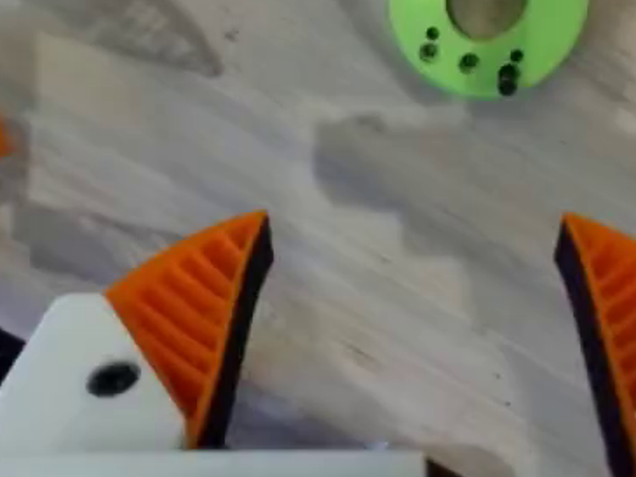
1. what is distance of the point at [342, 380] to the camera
Approximately 399 mm.
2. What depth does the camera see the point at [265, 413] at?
It's about 421 mm away.
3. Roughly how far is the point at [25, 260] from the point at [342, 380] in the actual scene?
Around 204 mm, point to point.
